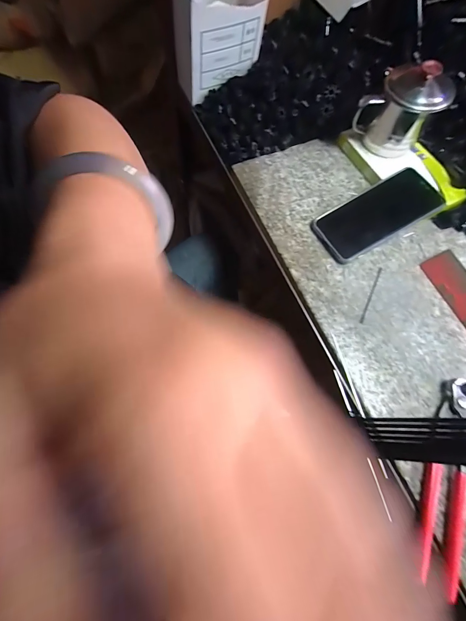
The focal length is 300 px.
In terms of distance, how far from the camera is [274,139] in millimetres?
465

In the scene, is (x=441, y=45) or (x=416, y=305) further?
(x=441, y=45)

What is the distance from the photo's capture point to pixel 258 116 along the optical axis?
1.510 feet

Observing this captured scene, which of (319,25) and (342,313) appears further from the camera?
(319,25)

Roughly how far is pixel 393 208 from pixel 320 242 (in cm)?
10.3

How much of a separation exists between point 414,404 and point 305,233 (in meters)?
0.244

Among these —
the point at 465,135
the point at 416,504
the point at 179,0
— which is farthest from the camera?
the point at 465,135

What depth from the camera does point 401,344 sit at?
1.244 ft

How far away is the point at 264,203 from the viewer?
43.4 cm

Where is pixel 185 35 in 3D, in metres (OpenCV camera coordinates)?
(-0.068, -0.389, 0.400)

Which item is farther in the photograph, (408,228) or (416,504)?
(408,228)

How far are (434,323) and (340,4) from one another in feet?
1.641

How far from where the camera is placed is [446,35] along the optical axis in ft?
1.512

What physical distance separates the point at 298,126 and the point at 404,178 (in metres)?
0.174

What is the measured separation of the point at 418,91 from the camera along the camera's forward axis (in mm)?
381

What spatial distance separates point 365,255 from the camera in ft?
1.360

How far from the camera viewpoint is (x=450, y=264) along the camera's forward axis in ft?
1.306

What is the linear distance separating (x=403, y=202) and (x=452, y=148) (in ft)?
0.444

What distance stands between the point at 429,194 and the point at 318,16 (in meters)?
0.350

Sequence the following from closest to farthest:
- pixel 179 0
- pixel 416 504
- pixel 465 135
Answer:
1. pixel 416 504
2. pixel 179 0
3. pixel 465 135

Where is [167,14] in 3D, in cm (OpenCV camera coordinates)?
(-17.3, -77.5, 73.5)

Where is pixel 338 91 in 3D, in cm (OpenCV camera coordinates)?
(15.9, -33.8, 45.9)

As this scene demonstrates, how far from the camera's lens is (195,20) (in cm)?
37.8
